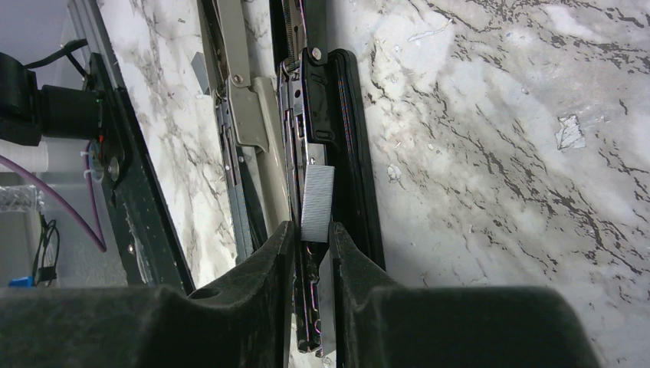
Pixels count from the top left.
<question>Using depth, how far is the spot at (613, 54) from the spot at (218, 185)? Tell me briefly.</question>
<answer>approx 9.4 inches</answer>
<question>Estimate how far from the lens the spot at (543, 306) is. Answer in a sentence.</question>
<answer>I'd say 1.3 inches.</answer>
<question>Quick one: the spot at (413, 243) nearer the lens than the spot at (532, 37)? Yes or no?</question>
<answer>no</answer>
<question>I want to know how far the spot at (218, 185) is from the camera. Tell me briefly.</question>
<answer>10.2 inches or so.</answer>
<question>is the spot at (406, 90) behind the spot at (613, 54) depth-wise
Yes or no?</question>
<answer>yes</answer>
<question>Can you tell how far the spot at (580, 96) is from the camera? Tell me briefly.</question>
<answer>Estimated at 4.3 inches.</answer>
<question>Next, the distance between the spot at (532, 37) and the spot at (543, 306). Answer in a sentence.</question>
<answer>They're about 4.7 inches apart.</answer>
